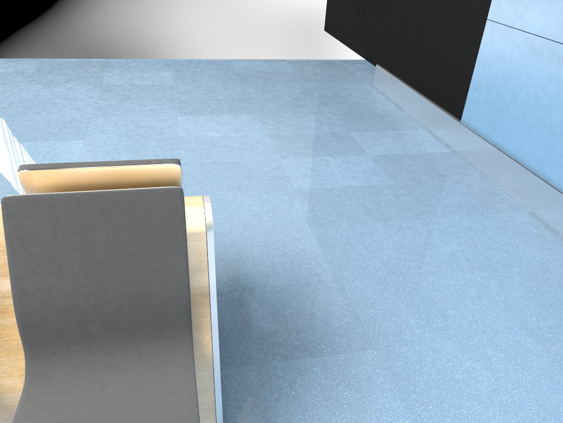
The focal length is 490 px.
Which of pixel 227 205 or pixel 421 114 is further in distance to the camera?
pixel 421 114

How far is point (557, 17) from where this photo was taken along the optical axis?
2973mm

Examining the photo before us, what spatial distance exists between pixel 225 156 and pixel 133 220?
2376mm

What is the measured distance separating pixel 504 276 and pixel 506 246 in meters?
0.32

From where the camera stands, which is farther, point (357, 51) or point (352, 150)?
point (357, 51)

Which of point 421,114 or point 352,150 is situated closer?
point 352,150

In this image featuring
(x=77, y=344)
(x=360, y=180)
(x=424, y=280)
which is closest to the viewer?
(x=77, y=344)

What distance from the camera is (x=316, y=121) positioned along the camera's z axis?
451 cm

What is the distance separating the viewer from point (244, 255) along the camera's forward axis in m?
2.67

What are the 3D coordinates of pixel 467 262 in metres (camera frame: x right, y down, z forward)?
(1.04, 0.28, 2.73)

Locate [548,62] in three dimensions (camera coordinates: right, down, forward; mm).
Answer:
(1681, -934, 3063)

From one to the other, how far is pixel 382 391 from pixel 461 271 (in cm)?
100

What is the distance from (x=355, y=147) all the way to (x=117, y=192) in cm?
290

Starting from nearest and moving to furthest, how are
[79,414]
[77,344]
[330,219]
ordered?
[79,414]
[77,344]
[330,219]

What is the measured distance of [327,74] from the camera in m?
5.96

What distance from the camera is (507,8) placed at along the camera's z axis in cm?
340

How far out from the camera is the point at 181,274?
4.81ft

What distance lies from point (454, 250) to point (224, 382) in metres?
1.59

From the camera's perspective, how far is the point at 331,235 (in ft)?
9.47

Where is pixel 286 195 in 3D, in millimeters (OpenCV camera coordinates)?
(35, -109, 3277)

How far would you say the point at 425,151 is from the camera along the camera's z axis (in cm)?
406

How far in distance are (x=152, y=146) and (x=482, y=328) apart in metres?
2.72

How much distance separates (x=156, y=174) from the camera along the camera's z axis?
5.25 ft
